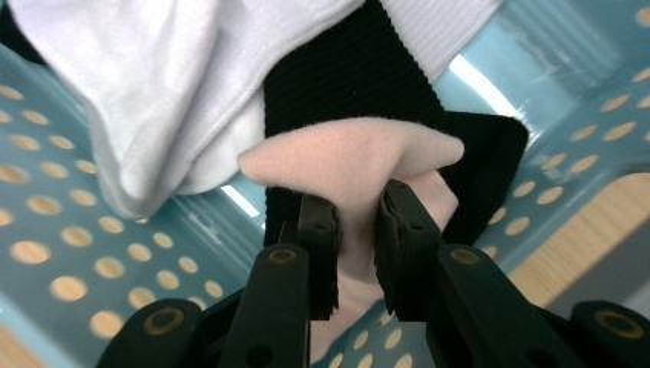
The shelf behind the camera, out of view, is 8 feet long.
Quick one: the point at (353, 164) or point (396, 43), which is farther out from the camera? Answer in a sentence. It would be point (396, 43).
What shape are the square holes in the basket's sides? They're round, not square.
Which is nearer to us in this shot, the white knit cloth at (154, 85) or the light blue perforated plastic basket at (69, 253)? Answer in a sentence. The light blue perforated plastic basket is closer to the camera.
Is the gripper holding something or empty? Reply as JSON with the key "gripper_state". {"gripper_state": "holding something"}
Need depth of point (313, 264) from the camera. Tell me briefly. About 0.077 m.
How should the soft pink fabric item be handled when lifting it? Pinch it firmly and lift slowly.
i need the depth for the black ribbed knit fabric at (348, 72)
Tell me briefly. Close to 0.130 m.
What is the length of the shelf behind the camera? The shelf behind the camera is 8 feet long.
